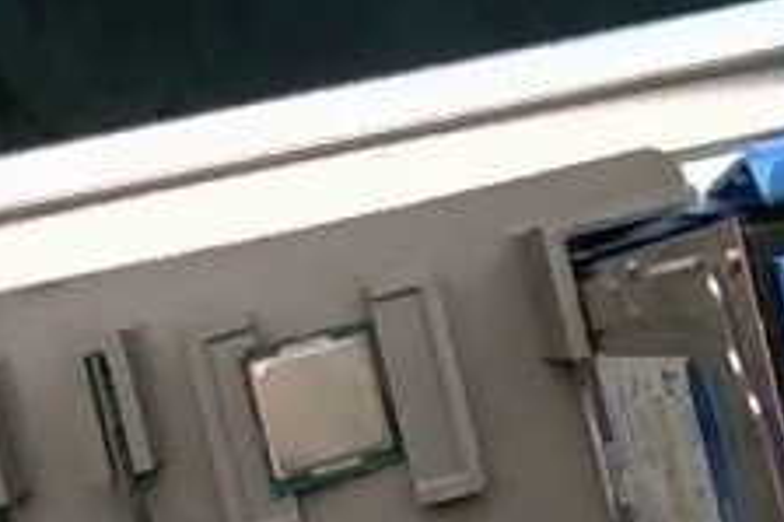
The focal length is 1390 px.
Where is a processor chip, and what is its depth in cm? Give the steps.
Pixel: (323, 401)
Endpoints: (304, 338), (339, 477)
Span in the image = sqrt((339 - 304)**2 + (477 - 338)**2) = 143 px
Actual span ~ 3.6 cm
Distance = focal length * actual span / span in the image = 1390 * 3.6 / 143 = 35.0 cm
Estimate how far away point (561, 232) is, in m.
0.325
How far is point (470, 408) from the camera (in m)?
0.359
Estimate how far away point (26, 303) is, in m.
0.362
